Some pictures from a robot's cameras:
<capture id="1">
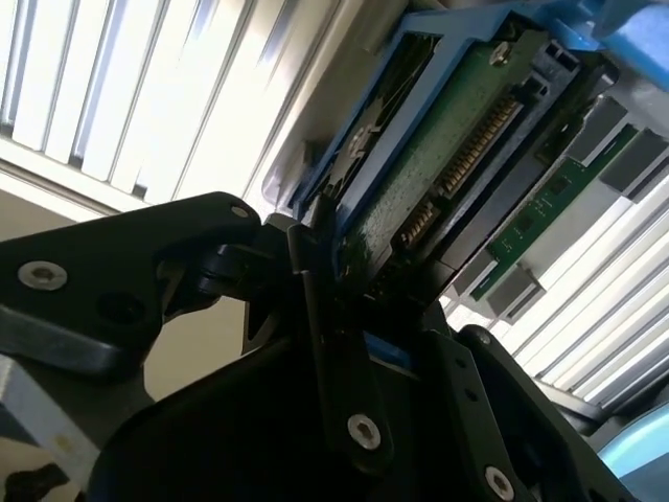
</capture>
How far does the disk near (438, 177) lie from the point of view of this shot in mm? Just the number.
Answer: 96
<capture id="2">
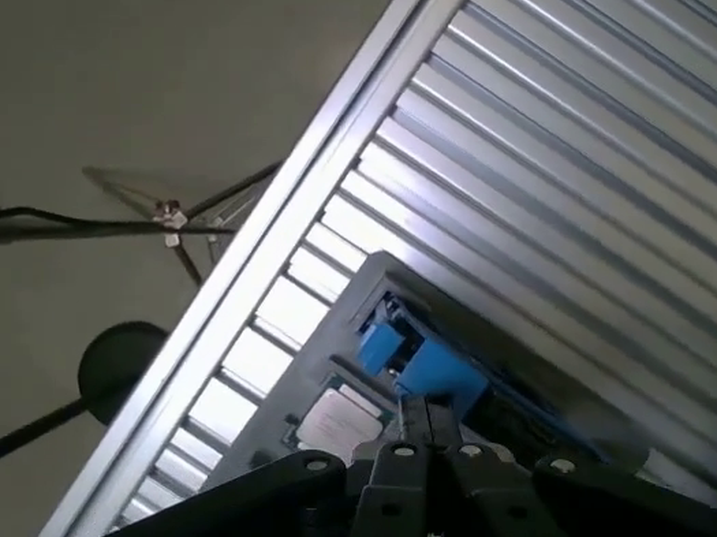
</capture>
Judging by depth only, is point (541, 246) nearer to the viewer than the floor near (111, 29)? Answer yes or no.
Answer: yes
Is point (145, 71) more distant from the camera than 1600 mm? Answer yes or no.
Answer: no
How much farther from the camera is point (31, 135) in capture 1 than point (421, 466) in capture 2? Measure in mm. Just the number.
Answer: 144
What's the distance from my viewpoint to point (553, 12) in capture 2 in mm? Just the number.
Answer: 321
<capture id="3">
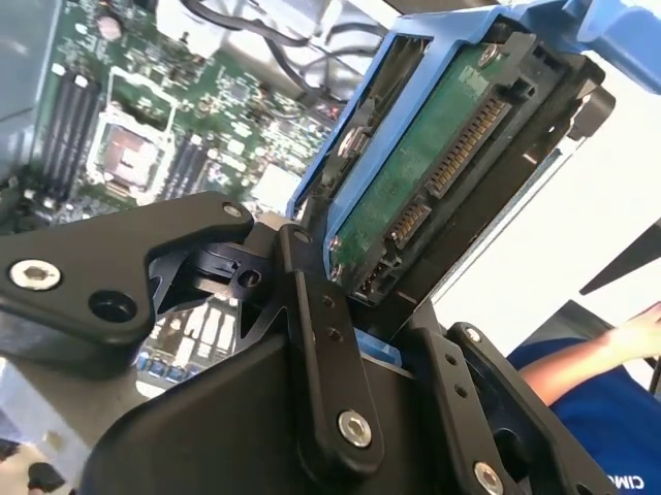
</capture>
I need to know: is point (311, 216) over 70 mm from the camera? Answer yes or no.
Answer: yes
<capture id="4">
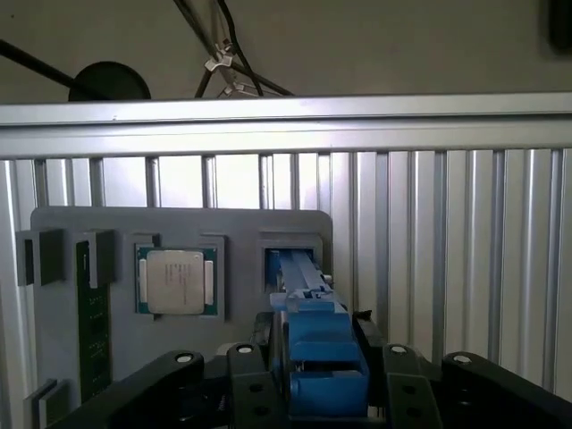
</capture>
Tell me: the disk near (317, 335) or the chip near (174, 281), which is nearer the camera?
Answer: disk
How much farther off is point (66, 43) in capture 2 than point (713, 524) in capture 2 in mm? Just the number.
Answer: 1097
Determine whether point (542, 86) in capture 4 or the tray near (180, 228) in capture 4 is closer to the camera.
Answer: tray near (180, 228) in capture 4
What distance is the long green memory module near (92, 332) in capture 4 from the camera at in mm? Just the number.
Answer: 225
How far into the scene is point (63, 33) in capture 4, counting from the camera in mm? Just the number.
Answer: 1056
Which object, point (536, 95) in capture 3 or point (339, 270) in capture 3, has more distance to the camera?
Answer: point (339, 270) in capture 3
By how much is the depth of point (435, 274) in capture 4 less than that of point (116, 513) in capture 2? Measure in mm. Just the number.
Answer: 114
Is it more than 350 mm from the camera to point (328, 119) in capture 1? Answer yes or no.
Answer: no
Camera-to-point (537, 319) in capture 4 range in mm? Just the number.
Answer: 247
